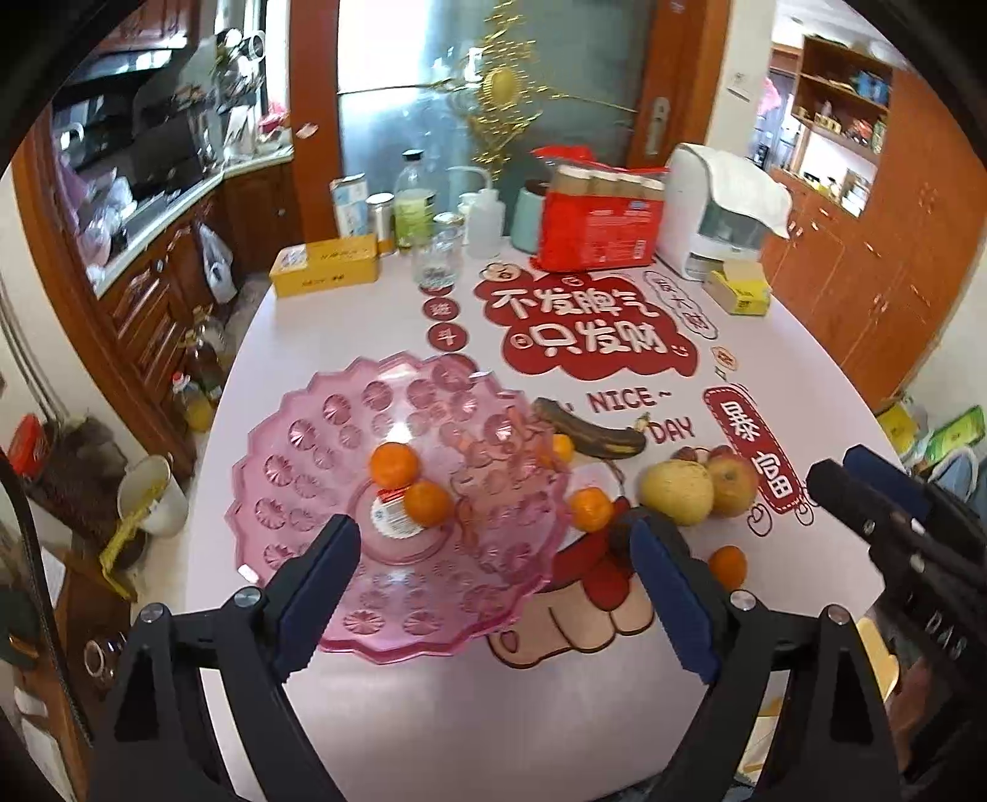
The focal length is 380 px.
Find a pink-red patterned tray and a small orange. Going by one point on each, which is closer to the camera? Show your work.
Pink-red patterned tray: pixel (443, 586), depth ~ 27.1 cm
Small orange: pixel (591, 508), depth ~ 31.5 cm
Depths: 27.1 < 31.5
Closer: pink-red patterned tray
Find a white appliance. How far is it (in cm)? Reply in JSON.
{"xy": [721, 202], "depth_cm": 51.6}
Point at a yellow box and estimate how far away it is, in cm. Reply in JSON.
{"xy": [330, 263], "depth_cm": 53.1}
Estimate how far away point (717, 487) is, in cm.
32.1
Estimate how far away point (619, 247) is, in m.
0.637
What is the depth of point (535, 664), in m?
0.254
